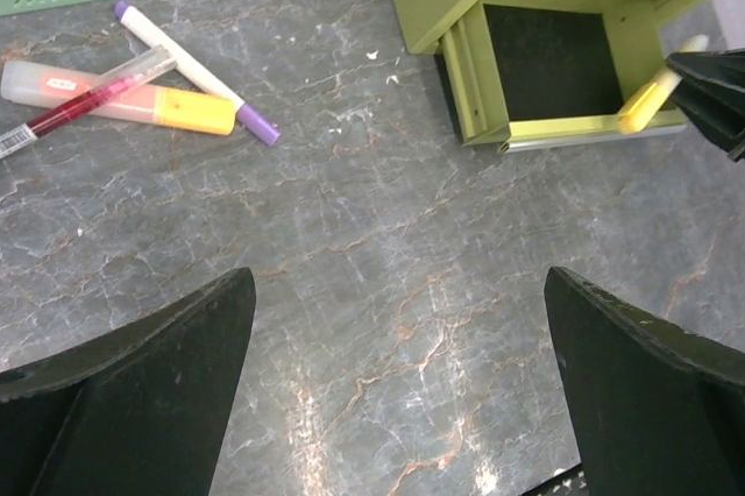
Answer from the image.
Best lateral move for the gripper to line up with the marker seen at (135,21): left.
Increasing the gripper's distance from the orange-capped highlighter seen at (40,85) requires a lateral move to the right.
